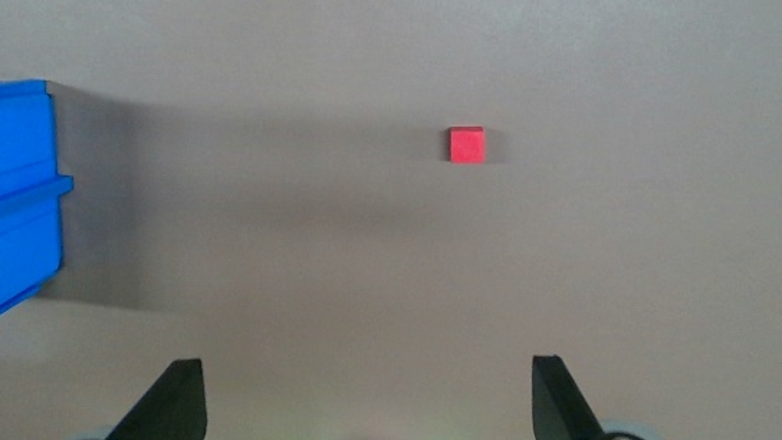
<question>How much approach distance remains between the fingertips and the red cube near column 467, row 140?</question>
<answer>It's 43.8 cm.</answer>
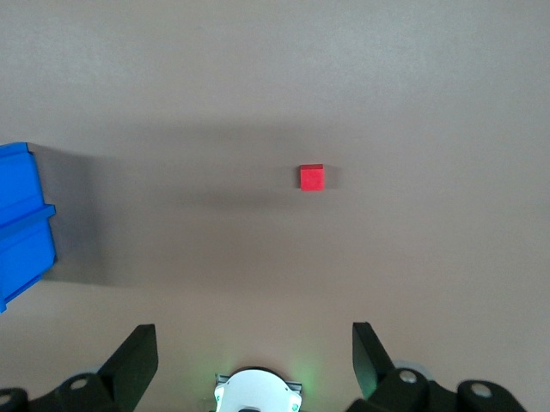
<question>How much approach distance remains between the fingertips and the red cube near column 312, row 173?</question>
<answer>It's 36.1 cm.</answer>
